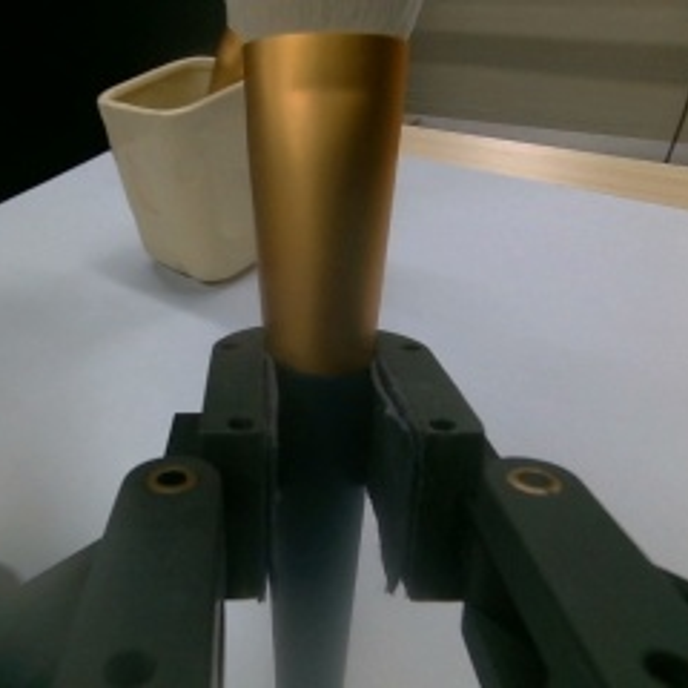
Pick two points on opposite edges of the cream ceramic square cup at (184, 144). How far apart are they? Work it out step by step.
Physical size ≈ 13.4 cm
Endpoints: (161, 68), (225, 279)
Size in the image = √((225 − 161)² + (279 − 68)²) = 220 px
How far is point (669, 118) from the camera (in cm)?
126.8
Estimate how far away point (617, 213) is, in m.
0.363
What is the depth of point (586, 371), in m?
0.272
